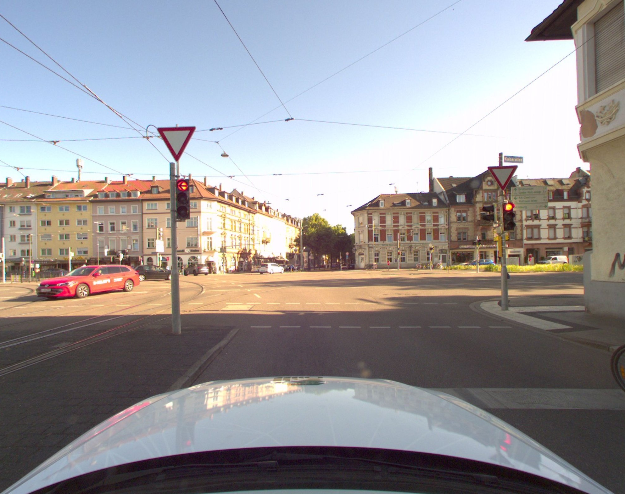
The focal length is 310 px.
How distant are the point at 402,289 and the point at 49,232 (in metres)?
67.9

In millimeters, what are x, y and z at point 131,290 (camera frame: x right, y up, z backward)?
(-9840, -2321, -15872)

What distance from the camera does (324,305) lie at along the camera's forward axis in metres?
10.2

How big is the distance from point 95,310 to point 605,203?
1439cm

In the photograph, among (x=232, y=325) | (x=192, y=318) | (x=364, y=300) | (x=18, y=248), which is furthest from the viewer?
(x=18, y=248)

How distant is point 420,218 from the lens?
59153mm

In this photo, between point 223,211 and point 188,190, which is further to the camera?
point 223,211

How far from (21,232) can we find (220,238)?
37.7m

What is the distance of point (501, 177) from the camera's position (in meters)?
9.48

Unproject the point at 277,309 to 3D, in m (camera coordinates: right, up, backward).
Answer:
(-1.12, -1.92, -9.41)

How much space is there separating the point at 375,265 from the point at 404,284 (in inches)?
1389

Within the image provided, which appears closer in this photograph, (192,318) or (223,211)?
(192,318)

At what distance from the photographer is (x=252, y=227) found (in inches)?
2957

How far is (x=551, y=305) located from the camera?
9.50 meters

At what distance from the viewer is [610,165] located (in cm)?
750

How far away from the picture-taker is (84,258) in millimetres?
55662

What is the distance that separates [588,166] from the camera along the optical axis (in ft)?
26.3

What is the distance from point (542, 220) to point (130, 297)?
69622 millimetres

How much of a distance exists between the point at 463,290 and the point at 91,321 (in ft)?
49.3

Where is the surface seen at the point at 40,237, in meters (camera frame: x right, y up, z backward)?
(-52.29, 1.78, -55.52)

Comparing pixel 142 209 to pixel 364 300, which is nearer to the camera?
pixel 364 300

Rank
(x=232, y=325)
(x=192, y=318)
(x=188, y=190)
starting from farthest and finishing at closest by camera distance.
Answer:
(x=192, y=318) → (x=232, y=325) → (x=188, y=190)

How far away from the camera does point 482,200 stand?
59.1m
